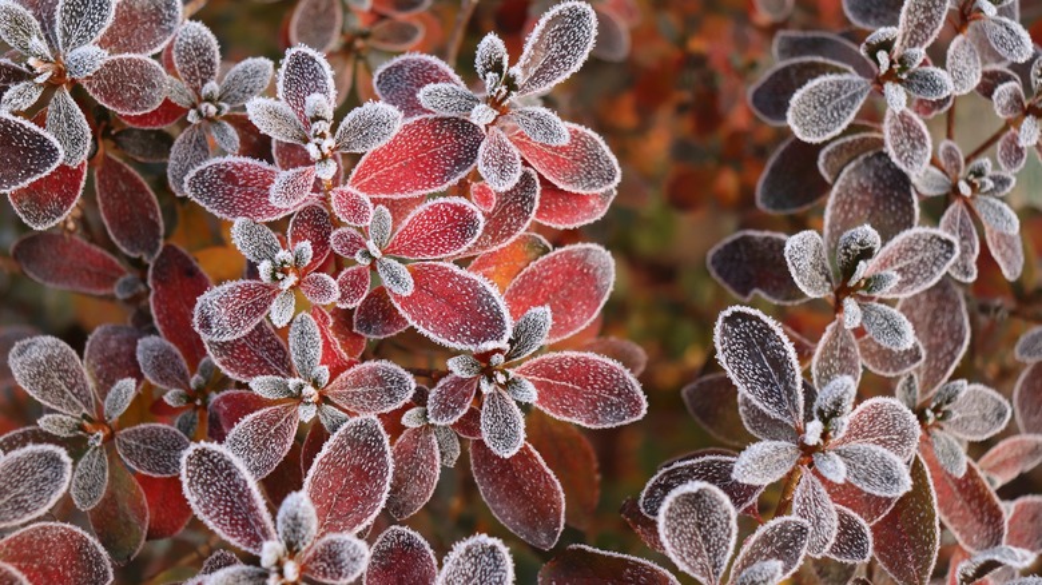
| camera depth of point (301, 219) | 0.255 m |
| depth of the rosette of leaves @ (800, 441) | 0.246 m |
| depth reading for point (78, 413) | 0.263 m |
